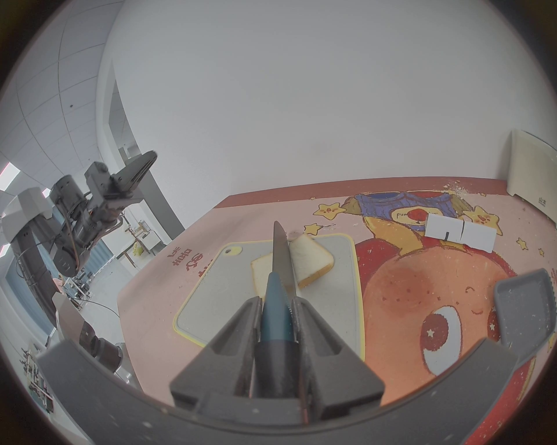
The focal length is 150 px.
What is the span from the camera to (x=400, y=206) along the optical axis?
23.4cm

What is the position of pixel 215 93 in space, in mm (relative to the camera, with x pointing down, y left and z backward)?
(-439, 212, -390)

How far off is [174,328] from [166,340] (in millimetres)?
23

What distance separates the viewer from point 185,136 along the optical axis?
0.566 m

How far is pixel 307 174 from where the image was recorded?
1.455 ft

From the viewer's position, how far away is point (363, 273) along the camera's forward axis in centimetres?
16.3

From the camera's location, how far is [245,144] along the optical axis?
1.547 feet

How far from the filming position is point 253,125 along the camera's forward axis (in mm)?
416

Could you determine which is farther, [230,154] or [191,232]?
[230,154]

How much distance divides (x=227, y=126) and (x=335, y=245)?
51.1 cm

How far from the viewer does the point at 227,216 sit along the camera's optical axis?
46.2 centimetres

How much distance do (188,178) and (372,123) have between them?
0.852 meters

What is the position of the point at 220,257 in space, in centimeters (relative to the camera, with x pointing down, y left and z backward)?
(6.8, 11.3, -28.2)

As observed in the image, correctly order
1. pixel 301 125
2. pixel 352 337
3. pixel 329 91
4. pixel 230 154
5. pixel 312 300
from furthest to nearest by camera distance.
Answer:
pixel 230 154, pixel 301 125, pixel 329 91, pixel 312 300, pixel 352 337

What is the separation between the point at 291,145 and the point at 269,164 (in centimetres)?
10.6

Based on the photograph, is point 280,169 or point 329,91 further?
point 280,169

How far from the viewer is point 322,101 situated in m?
0.300

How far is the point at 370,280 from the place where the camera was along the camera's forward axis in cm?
15.2

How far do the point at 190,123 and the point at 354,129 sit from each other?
0.625m

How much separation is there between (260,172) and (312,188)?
0.666ft

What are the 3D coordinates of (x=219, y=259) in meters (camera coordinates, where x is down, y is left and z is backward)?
(0.071, 0.115, -0.280)

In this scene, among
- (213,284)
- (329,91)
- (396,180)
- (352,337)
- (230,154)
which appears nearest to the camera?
(352,337)

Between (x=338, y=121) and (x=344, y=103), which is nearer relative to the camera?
(x=344, y=103)
